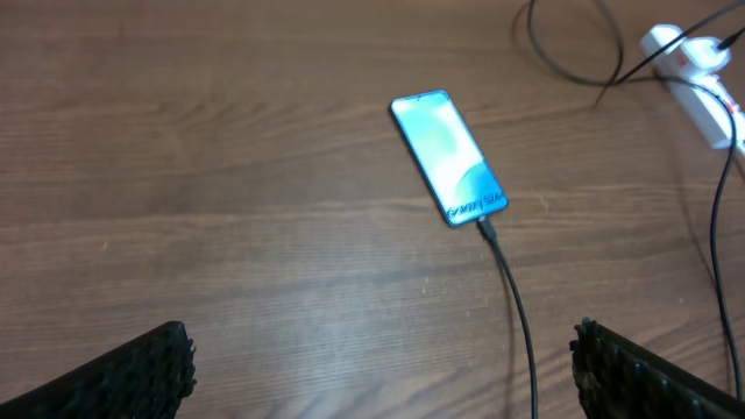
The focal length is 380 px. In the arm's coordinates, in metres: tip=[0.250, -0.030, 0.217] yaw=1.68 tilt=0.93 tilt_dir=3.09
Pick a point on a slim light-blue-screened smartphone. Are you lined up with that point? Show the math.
Slim light-blue-screened smartphone: at (461, 179)
Going straight down, the gripper lands at: (307, 378)
Offset right in the image ≈ 0.142 m
Offset up in the image ≈ 0.191 m
Image right, in the arm's axes = (cos(yaw), sin(yaw)) = (cos(1.68), sin(1.68)) = (-0.109, 0.994)
Image up, in the arm's axes = (-sin(yaw), cos(yaw)) = (-0.994, -0.109)
Move = offset right * image right + offset up * image up = 0.142 * (-0.109, 0.994) + 0.191 * (-0.994, -0.109) = (-0.205, 0.120) m
Target = tip + move = (0.250, -0.030) + (-0.205, 0.120) = (0.045, 0.090) m
Length of the move = sqrt((-0.205)^2 + 0.120^2) = 0.238 m
Lined up (within 0.02 m)? 0.238 >= 0.02, so no
